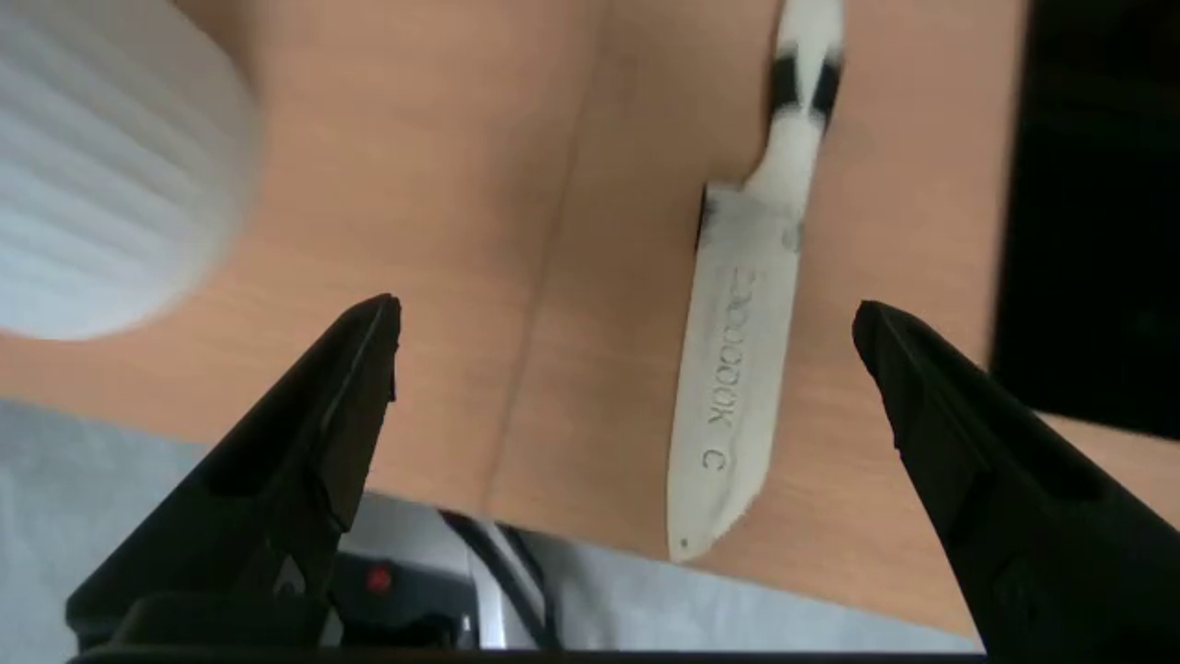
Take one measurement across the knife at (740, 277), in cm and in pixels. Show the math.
True size ≈ 4.5 cm
Edges: (696, 269), (794, 287)
Size in pixels = √((794 - 696)² + (287 - 269)²) = 100 px
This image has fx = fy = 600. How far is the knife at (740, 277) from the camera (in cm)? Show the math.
Distance from the camera = focal length × true size / size in pixels = 600 × 4.5 / 100 = 27.0 cm
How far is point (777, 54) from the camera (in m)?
0.295
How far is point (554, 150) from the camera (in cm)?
30.1
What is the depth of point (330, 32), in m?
0.316
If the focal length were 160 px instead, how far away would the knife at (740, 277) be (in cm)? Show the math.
Distance from the camera = focal length × true size / size in pixels = 160 × 4.5 / 100 = 7.2 cm
